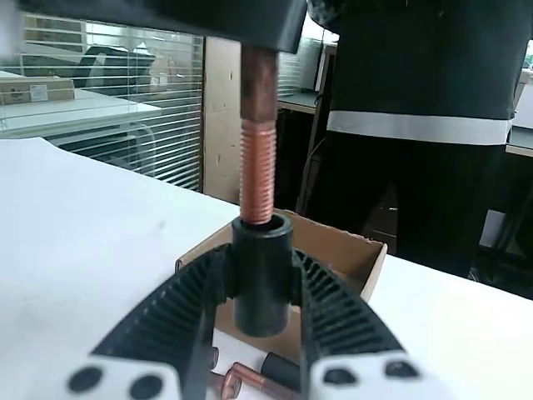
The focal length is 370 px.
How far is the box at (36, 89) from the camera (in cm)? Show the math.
True span: about 5.0 cm
Edge pixels: (36, 78), (37, 101)
Apparent span = sqrt((37 - 36)^2 + (101 - 78)^2) = 23 px
Distance from the camera = focal length * true span / apparent span = 370 * 5.0 / 23 = 80.4 cm
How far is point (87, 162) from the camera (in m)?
0.656
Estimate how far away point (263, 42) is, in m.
0.094
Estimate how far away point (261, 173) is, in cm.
11.9
